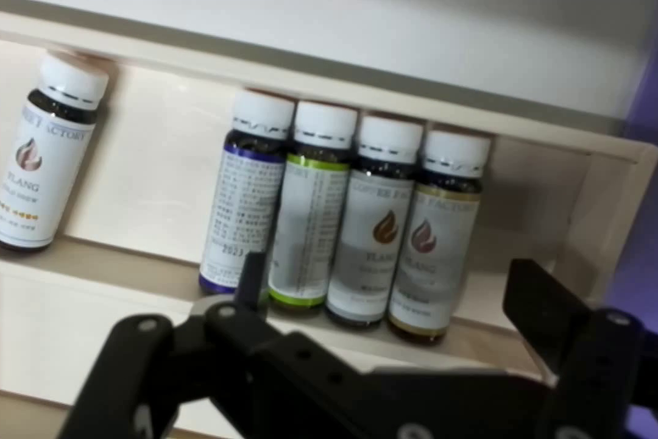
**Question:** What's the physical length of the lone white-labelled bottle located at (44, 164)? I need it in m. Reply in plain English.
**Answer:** Looks like 0.08 m.

